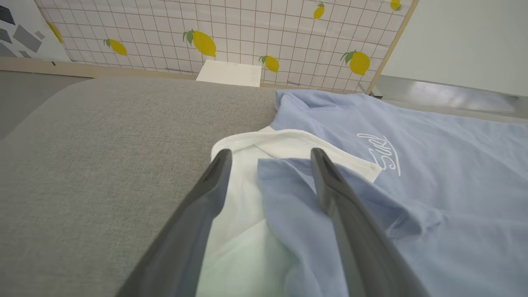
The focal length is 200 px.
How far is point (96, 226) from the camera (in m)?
0.15
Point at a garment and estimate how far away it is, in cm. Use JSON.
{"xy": [451, 159], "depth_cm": 24.0}
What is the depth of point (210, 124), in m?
0.24
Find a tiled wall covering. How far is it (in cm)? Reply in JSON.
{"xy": [318, 42], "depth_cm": 72.3}
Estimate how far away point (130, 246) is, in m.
0.15
